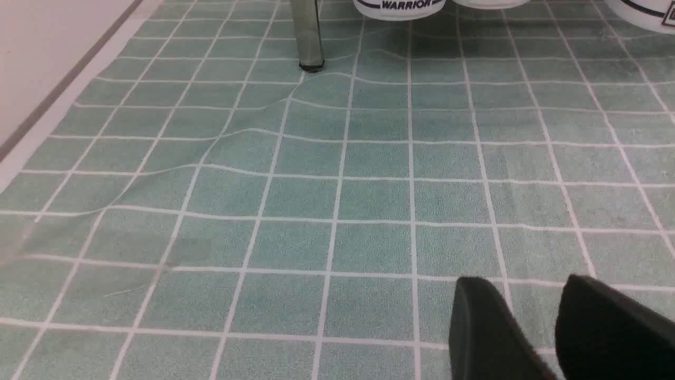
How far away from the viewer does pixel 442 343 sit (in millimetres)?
236

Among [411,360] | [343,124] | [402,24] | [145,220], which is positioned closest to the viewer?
[411,360]

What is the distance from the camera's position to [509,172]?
32.0cm

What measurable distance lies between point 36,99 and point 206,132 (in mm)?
173

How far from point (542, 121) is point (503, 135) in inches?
1.40

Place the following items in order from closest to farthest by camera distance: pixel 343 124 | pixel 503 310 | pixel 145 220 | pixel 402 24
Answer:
1. pixel 503 310
2. pixel 145 220
3. pixel 343 124
4. pixel 402 24

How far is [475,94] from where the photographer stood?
1.272 ft

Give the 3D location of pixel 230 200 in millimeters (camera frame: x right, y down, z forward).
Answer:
(-72, 3, 314)

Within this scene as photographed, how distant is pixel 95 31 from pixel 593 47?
49.1 centimetres

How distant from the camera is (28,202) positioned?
32.3 centimetres

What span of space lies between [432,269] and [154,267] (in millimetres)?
160

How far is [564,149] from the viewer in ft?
1.096

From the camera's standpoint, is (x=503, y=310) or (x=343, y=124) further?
(x=343, y=124)

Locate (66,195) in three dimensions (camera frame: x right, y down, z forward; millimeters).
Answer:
(-187, 0, 326)

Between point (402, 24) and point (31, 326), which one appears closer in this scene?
point (31, 326)

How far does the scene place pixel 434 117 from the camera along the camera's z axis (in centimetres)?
36.7

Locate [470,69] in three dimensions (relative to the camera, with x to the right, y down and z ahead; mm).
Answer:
(112, -109, 413)

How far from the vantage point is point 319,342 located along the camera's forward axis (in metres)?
0.241

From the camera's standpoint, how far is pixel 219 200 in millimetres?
314

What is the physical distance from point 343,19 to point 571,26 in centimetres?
22.3

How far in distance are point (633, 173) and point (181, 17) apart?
0.453m

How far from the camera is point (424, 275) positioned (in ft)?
0.870

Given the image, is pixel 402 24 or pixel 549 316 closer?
pixel 549 316
